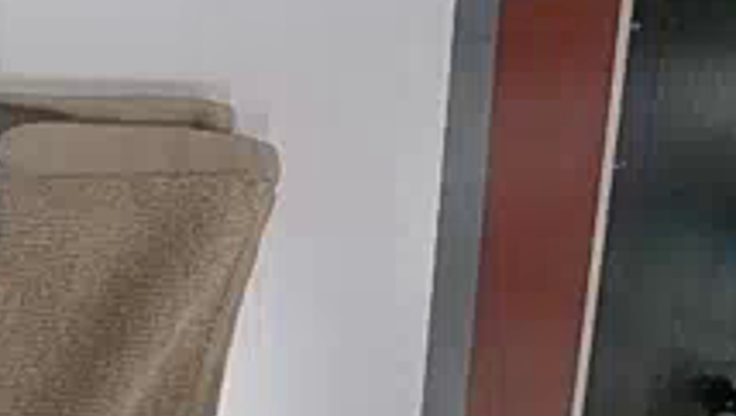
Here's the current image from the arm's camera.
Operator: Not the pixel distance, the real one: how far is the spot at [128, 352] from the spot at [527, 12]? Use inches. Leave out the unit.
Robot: 84.1
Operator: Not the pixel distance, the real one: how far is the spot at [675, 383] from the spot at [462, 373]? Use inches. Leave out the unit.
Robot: 95.6
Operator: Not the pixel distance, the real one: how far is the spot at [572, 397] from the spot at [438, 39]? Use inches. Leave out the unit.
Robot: 117.8
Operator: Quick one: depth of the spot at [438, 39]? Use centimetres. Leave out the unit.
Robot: 37.5
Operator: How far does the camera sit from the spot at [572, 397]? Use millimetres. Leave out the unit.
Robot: 3154
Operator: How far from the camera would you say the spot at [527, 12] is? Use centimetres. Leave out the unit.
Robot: 222.3
